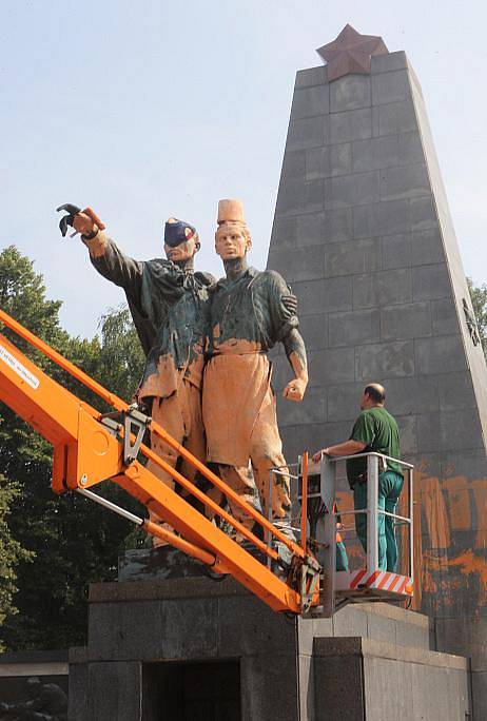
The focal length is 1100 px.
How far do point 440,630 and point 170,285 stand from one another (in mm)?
5550

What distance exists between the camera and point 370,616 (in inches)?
401

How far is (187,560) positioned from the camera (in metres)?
9.38

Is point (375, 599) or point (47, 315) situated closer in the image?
point (375, 599)

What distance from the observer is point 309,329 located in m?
15.1

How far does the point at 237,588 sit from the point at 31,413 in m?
2.73

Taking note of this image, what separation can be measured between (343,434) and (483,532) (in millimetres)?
2255

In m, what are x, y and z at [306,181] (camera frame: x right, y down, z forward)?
(0.91, -2.59, 15.89)

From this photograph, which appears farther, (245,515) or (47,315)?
(47,315)

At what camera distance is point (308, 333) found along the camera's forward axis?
15086 mm

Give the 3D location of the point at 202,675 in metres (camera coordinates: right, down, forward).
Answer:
(-0.35, 2.72, 9.47)

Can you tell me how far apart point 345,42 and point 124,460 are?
10.9 m

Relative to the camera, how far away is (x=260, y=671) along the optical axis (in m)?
8.54

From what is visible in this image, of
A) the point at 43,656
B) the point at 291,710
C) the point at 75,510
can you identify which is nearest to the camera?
the point at 291,710

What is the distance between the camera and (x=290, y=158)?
52.9 ft

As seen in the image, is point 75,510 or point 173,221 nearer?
point 173,221

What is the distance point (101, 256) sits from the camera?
10.6m

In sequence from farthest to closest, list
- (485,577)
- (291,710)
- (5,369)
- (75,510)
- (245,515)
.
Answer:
(75,510) > (485,577) > (245,515) > (291,710) > (5,369)

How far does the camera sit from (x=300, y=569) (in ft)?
27.2

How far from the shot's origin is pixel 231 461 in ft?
32.9

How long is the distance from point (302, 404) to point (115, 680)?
652 centimetres

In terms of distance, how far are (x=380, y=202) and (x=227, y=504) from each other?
6444mm

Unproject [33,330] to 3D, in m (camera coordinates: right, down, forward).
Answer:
(-5.65, -0.81, 29.45)
